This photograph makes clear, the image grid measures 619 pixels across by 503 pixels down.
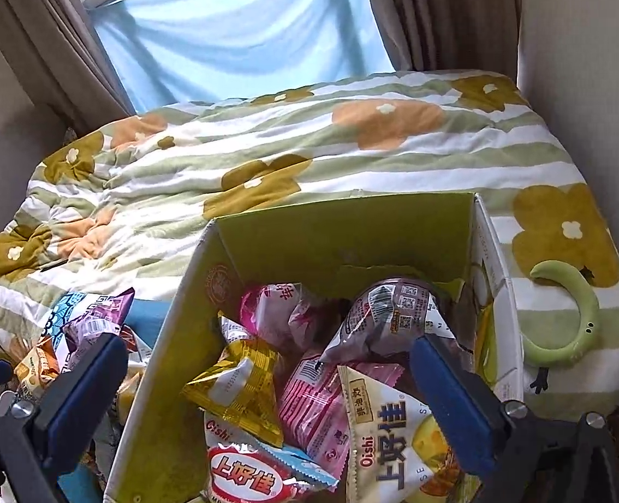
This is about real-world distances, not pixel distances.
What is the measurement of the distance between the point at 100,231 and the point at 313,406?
940mm

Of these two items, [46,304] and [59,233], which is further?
[59,233]

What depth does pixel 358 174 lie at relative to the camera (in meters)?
0.711

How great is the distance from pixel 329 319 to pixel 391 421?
0.136 metres

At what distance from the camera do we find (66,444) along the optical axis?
0.058 meters

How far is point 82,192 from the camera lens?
38.96 inches

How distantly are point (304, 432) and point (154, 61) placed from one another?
5.172ft

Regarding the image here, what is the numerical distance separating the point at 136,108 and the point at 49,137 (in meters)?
0.476

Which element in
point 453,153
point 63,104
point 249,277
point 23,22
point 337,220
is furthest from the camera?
point 63,104

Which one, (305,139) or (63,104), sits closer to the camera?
(305,139)

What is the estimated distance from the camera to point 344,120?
81.2 cm

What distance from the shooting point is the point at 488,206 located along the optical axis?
22.96 inches

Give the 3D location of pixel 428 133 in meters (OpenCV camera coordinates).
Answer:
(0.296, -0.282, 0.746)

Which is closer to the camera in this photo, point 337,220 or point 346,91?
point 337,220

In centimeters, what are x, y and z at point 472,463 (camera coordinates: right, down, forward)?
(4.6, 5.7, 7.0)

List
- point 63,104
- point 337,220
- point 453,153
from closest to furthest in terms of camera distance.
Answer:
point 337,220 → point 453,153 → point 63,104

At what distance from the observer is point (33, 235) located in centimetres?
85.2

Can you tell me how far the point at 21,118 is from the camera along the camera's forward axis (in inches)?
41.26

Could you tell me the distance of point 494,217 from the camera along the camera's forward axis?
56.6cm

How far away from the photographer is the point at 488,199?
59.0 centimetres

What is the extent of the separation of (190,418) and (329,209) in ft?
0.681

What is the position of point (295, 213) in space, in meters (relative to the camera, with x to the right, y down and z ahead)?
(-0.012, -0.033, 0.287)

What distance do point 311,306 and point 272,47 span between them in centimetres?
126.1
